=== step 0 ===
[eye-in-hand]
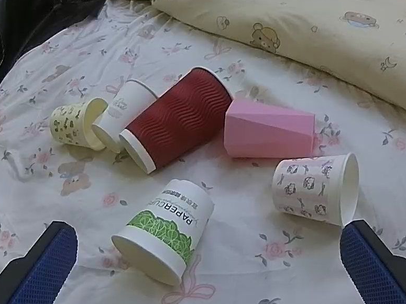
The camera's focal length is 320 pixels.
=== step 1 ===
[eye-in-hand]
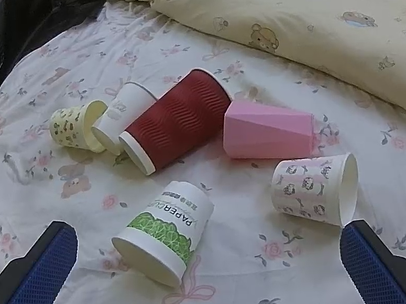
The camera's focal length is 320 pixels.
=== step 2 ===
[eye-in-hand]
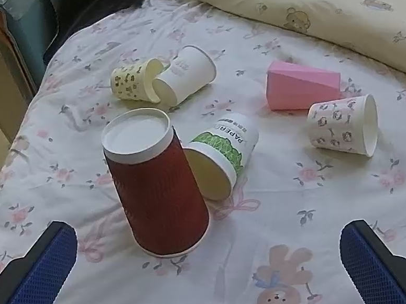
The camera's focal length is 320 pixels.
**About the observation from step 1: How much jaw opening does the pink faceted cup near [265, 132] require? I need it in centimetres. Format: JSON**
{"result_cm": 6.0}

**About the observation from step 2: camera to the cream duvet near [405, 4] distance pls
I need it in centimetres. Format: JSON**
{"result_cm": 46.5}

